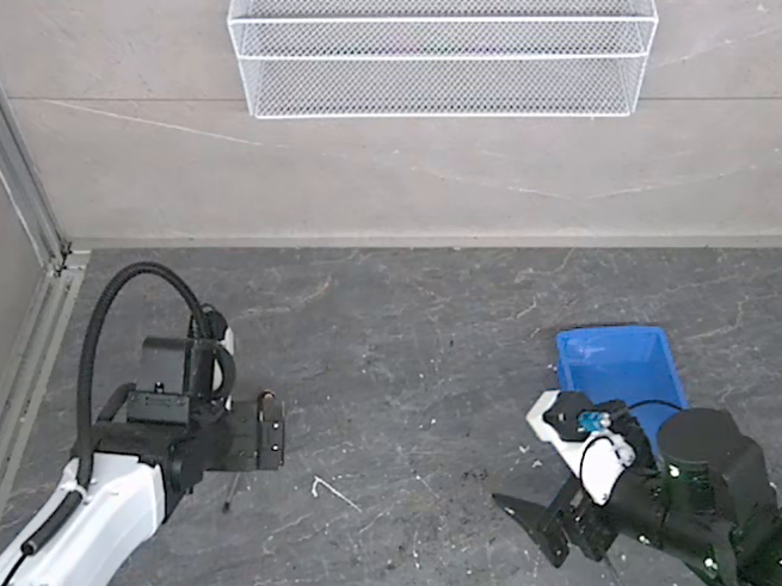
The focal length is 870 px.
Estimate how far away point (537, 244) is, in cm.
124.8
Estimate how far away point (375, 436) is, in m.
1.033
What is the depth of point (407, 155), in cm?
116.0
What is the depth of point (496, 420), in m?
1.050
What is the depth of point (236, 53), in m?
0.896
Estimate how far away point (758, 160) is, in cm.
116.7
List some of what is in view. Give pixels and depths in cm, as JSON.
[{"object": "white wire mesh basket", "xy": [500, 49], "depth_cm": 90.1}]
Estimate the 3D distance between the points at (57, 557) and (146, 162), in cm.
76.2
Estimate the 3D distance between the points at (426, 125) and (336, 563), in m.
0.553
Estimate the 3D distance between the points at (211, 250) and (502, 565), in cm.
61.4
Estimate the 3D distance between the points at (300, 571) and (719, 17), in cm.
77.9
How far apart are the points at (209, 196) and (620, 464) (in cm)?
75.5
